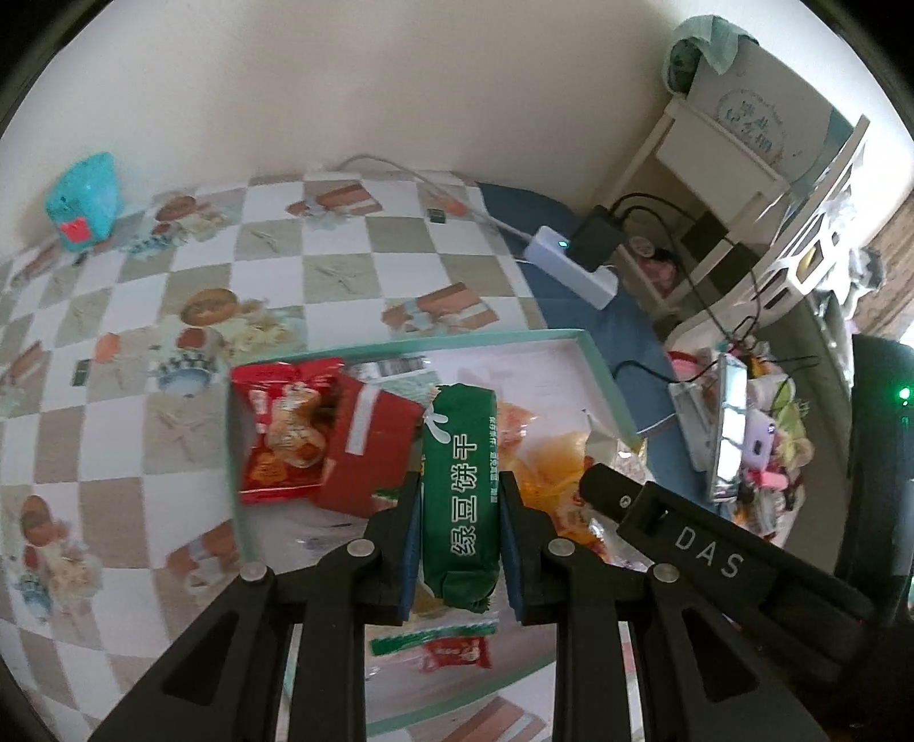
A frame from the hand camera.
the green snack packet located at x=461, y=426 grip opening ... 23 mm.
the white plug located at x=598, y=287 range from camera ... 364 mm.
